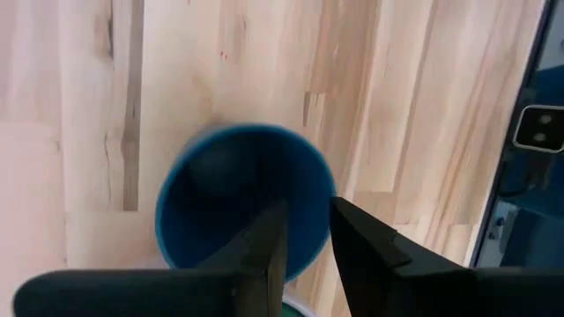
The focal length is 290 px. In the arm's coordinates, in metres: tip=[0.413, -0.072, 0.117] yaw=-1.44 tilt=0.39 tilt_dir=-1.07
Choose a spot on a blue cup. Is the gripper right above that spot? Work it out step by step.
Blue cup: at (248, 166)
Where the gripper would land: (243, 156)
Offset right in the picture ≈ 0.004 m
Offset up in the picture ≈ -0.010 m
Picture right, in the arm's axes = (cos(yaw), sin(yaw)) = (cos(-1.44), sin(-1.44)) = (0.130, -0.991)
Picture up, in the arm's axes = (-sin(yaw), cos(yaw)) = (0.991, 0.130)
Move = offset right · picture right + offset up · picture up = 0.004 · (0.130, -0.991) + (-0.010) · (0.991, 0.130) = (-0.009, -0.005) m
Goal = tip + move = (0.413, -0.072) + (-0.009, -0.005) = (0.404, -0.077) m
Distance to move = √((-0.009)² + (-0.005)²) = 0.010 m
Lined up (within 0.02 m)? 0.010 < 0.02, so yes
